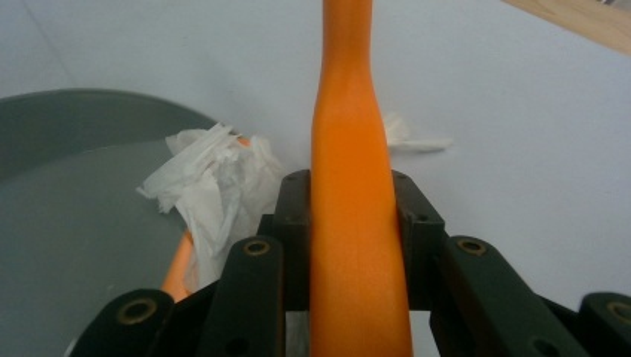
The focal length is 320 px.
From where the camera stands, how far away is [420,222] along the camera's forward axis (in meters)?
0.07

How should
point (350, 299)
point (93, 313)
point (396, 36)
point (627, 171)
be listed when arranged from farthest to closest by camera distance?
point (396, 36), point (627, 171), point (93, 313), point (350, 299)

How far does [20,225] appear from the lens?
0.16 meters

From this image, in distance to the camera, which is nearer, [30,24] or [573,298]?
[573,298]

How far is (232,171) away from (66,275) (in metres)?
0.09

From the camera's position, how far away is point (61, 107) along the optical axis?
0.618ft

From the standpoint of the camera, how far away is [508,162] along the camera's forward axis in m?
0.18

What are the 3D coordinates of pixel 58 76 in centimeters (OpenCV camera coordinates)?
(-17.9, -7.1, 22.4)

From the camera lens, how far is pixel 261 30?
0.25m

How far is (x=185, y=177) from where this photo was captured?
0.537 ft

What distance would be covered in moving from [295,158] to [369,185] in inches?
3.91

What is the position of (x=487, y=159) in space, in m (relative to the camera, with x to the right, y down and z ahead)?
(0.097, -0.010, 0.181)

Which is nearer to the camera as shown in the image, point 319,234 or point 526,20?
point 319,234

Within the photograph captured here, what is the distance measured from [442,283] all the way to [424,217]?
15mm

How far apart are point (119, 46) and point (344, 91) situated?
21.2 cm

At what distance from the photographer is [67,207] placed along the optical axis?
0.17 meters

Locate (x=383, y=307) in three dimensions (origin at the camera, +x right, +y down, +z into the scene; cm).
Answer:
(1.5, 2.8, 7.0)

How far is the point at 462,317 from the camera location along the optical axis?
6.3cm

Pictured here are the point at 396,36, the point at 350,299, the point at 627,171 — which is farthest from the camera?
the point at 396,36

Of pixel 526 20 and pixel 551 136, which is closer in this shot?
pixel 551 136

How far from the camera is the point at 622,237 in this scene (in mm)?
155

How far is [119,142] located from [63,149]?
1.29 inches

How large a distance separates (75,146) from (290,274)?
0.18 meters
